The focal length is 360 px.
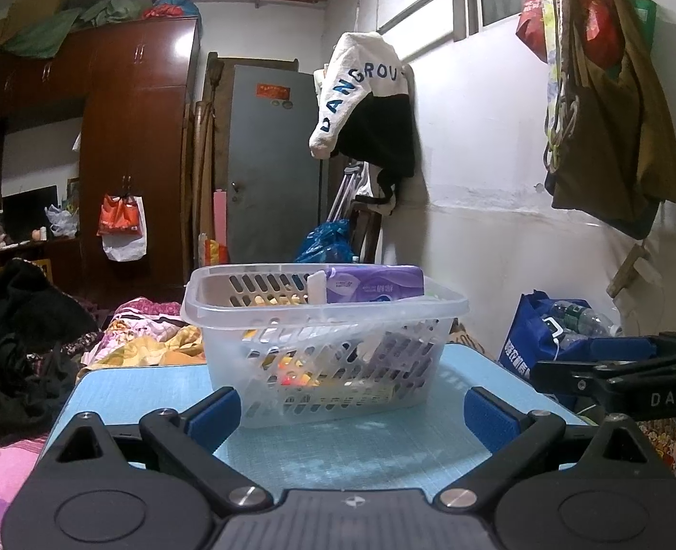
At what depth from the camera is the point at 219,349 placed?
0.938ft

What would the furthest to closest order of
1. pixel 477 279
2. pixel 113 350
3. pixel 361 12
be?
1. pixel 361 12
2. pixel 477 279
3. pixel 113 350

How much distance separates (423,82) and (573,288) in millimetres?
1080

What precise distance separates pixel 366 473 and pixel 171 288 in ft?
7.687

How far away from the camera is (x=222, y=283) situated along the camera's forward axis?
428mm

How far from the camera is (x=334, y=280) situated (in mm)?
375

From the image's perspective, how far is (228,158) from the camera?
250.9 cm

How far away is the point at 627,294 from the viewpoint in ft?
1.962

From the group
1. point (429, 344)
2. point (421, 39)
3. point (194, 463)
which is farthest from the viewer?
point (421, 39)

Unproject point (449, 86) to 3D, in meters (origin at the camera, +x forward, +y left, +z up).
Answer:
(1.209, -0.420, 0.745)

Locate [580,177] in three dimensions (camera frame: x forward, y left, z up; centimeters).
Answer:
(52.2, -43.4, 18.8)

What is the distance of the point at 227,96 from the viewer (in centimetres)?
244.7

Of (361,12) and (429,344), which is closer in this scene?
(429,344)

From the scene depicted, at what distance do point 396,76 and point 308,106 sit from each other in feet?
4.395

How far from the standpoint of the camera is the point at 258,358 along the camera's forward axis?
295mm

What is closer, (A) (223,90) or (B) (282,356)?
(B) (282,356)

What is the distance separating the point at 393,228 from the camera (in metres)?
1.674

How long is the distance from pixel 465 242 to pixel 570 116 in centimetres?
72.6

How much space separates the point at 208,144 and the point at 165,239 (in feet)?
2.714

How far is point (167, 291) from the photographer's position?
228.2 centimetres

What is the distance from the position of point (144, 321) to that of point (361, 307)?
1110mm

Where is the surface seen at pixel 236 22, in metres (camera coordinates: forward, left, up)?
(2.422, 0.883, 2.194)
